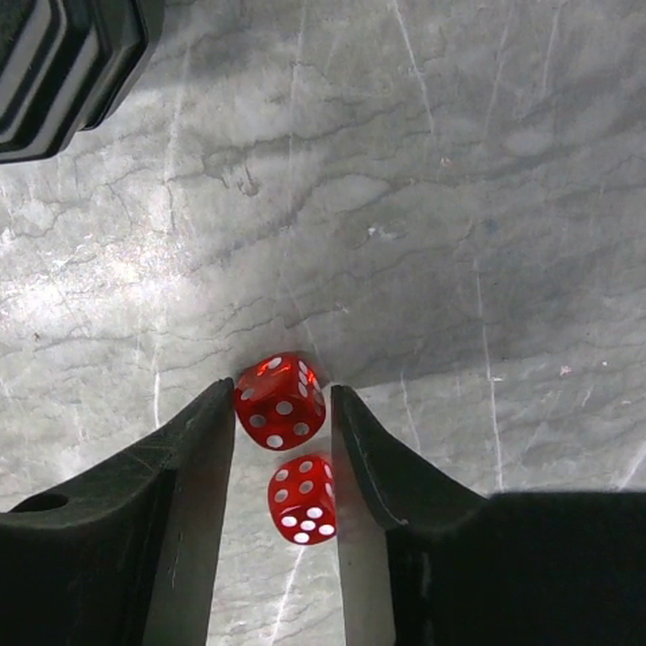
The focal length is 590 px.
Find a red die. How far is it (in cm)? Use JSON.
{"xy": [302, 497], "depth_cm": 16.0}
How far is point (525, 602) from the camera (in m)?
0.030
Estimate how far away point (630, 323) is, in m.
0.148
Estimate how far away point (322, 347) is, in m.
0.152
